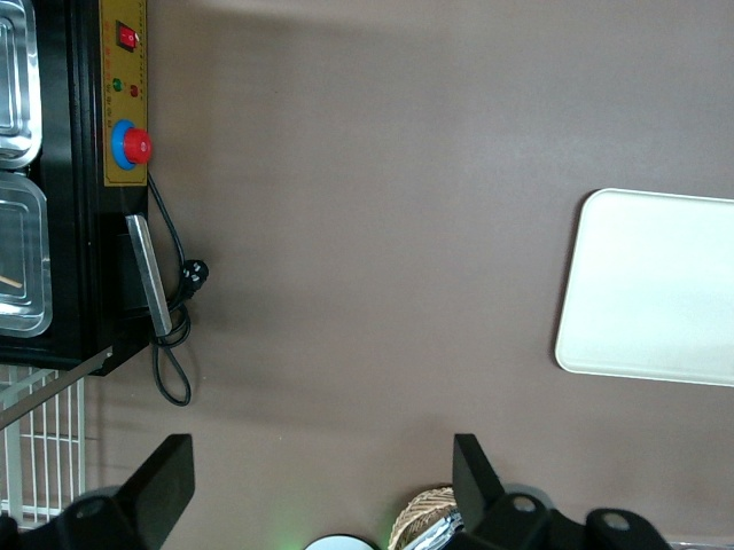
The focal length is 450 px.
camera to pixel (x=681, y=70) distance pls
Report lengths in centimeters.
53.8 cm, roughly.
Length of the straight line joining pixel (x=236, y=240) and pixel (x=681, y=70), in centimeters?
I'd say 59.7 cm.
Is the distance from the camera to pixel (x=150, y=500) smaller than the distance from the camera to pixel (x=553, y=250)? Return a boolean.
true
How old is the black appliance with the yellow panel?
Can't tell from the photo.
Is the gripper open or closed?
The gripper is open.
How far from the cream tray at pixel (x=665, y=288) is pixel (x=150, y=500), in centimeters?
Best guess: 66.4 cm.
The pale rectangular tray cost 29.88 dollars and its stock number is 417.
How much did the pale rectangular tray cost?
29.88 dollars
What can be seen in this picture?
A plain greyish-brown surface holds a pale rounded rectangular tray and a black appliance with a yellow control panel, clear containers on top and a coiled cord, with black gripper fingers at the bottom edge.
